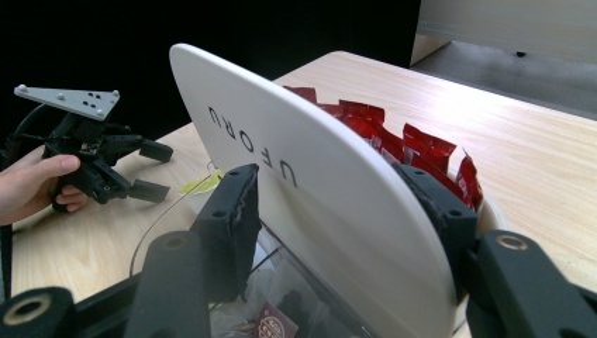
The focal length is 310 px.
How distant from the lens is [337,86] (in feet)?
1.709

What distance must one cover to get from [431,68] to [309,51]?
1145 millimetres

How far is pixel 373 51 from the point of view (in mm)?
1212

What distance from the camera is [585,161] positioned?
313 mm

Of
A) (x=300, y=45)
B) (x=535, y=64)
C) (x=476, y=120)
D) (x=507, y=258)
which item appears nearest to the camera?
(x=507, y=258)

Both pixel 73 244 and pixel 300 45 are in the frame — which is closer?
pixel 73 244

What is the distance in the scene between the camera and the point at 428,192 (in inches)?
3.18

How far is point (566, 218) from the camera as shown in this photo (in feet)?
0.882

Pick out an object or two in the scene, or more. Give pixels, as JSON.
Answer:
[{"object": "panel", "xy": [317, 183]}]

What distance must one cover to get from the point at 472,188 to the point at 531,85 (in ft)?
6.180

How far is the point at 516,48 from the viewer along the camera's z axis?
1418 millimetres

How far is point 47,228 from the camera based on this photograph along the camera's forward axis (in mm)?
379

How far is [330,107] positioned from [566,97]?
5.892 ft

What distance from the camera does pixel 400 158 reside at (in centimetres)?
14.3

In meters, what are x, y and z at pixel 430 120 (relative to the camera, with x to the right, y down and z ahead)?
(0.177, -0.064, 0.408)

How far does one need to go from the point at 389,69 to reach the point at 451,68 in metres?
1.557

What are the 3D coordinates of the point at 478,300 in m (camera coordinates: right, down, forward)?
(0.040, 0.030, 0.068)

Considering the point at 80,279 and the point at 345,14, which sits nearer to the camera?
the point at 80,279
